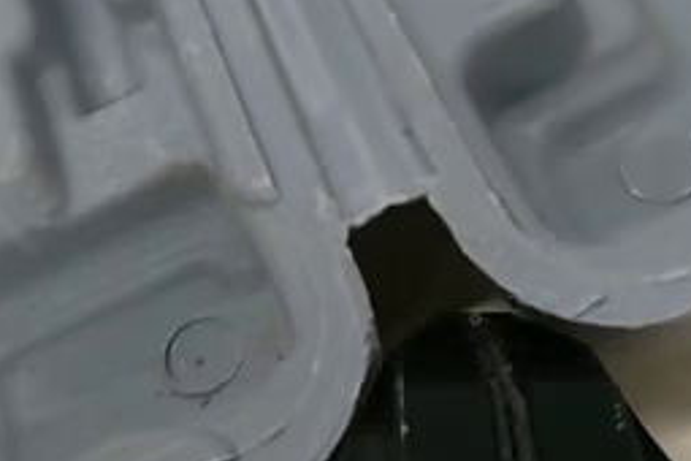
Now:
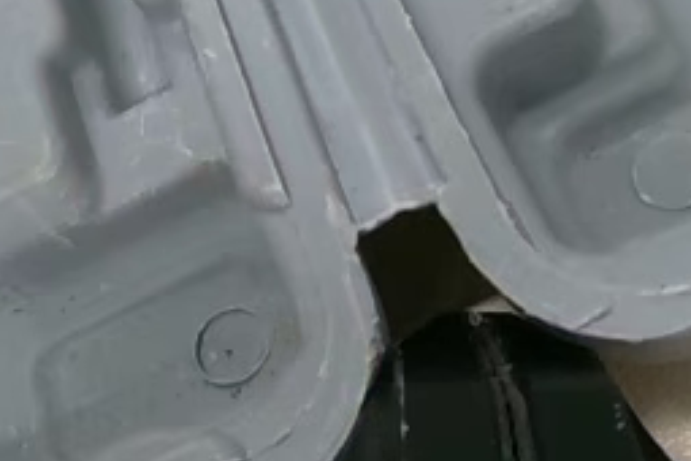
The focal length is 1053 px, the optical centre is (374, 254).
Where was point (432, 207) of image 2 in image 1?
moved
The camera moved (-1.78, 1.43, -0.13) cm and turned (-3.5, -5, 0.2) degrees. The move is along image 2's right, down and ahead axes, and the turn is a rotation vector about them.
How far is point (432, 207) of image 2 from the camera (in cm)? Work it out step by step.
In image 1: it moved, so can't triangulate
Depth by eye ≈ 8.8 cm
